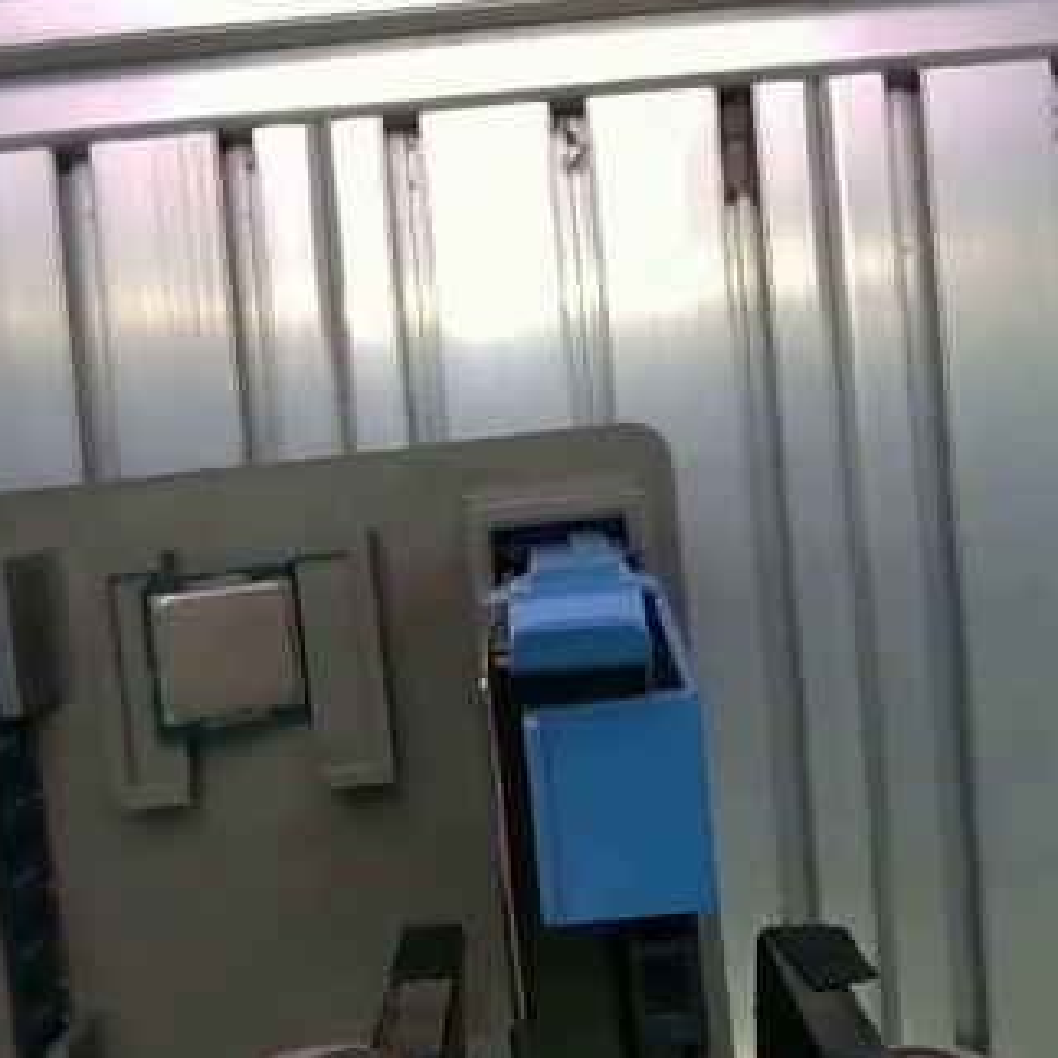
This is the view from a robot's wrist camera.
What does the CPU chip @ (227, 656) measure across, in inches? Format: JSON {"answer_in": 1.3}
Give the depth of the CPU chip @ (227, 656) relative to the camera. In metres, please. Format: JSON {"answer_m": 0.296}
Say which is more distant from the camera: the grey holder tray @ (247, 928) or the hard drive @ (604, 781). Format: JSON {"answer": "grey holder tray"}
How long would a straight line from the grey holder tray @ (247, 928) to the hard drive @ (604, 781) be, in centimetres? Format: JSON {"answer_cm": 18.5}
